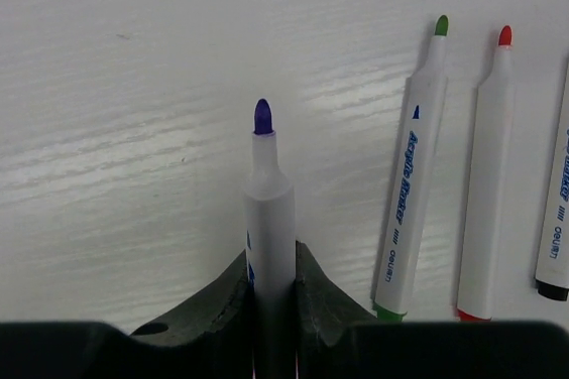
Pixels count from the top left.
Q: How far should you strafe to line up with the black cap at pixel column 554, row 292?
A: Maybe 10.8 cm to the right.
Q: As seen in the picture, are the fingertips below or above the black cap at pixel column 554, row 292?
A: In the picture, the fingertips are above the black cap at pixel column 554, row 292.
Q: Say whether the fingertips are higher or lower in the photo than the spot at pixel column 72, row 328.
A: The fingertips are higher in the photo.
